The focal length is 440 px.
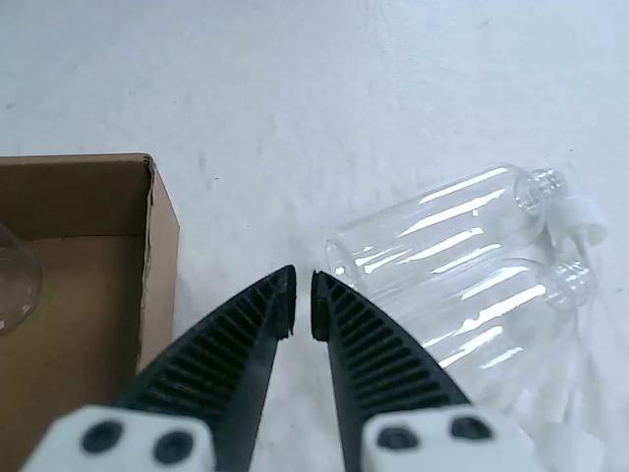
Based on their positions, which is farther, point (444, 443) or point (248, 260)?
point (248, 260)

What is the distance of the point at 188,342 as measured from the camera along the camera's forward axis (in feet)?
0.332

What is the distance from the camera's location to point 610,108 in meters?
0.277

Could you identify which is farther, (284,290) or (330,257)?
(330,257)

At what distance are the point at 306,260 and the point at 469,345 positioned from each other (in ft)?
0.272

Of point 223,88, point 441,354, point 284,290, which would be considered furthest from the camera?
point 223,88

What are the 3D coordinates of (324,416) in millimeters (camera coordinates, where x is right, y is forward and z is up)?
(1, 179, -73)

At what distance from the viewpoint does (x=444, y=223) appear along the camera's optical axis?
226 mm

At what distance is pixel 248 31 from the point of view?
30.0 cm

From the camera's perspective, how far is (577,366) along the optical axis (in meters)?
0.193

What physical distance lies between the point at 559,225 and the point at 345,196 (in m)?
0.111

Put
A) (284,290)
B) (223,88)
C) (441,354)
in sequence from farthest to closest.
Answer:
(223,88) > (441,354) > (284,290)

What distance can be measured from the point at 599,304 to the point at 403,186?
10.9 centimetres

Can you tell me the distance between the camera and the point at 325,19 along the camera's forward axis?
0.312 m

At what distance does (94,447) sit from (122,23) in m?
0.305

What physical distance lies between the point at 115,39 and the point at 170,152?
10.7 centimetres

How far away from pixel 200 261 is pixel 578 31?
1.008 ft

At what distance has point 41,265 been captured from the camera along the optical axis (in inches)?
8.02

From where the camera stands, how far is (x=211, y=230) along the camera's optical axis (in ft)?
0.716

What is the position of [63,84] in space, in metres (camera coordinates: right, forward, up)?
(-0.154, 0.265, 0.091)

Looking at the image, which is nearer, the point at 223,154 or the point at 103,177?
the point at 103,177

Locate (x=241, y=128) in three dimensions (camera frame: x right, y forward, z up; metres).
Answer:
(-0.047, 0.254, 0.062)

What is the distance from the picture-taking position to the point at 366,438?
0.073m
